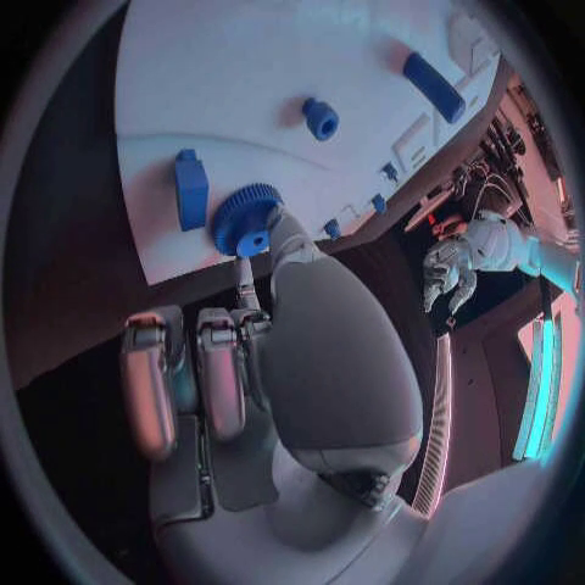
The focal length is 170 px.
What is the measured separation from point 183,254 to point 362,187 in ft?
0.702

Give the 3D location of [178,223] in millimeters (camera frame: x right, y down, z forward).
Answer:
(-71, -36, 89)

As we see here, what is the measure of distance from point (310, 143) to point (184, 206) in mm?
75

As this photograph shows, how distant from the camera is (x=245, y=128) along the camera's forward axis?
0.057m

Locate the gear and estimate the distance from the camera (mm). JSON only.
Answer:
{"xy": [249, 219], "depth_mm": 109}

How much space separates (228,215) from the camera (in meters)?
0.098

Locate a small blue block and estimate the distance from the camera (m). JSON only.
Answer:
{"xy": [189, 188], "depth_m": 0.051}

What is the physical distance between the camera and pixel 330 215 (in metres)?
0.214

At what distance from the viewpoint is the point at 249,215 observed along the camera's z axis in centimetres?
10.8

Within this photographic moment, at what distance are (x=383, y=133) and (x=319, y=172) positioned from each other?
0.069 metres

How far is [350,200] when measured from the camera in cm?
20.3

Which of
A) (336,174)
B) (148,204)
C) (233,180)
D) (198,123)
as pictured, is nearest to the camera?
(198,123)

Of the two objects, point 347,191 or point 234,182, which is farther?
point 347,191

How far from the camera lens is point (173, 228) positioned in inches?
3.60

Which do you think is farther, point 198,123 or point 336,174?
point 336,174

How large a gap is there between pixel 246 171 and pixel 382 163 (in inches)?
6.57

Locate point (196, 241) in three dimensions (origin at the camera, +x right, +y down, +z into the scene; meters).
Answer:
(-0.073, -0.033, 0.117)

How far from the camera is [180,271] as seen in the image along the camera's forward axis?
0.439 feet

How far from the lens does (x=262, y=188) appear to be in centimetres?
10.2
